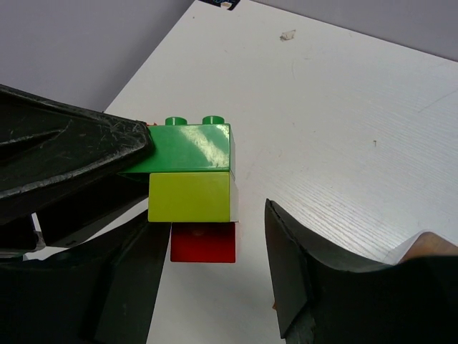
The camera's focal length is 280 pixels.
In the photo, does the lime brick near (182,196) appear to the left of the hand? Return a boolean.
true
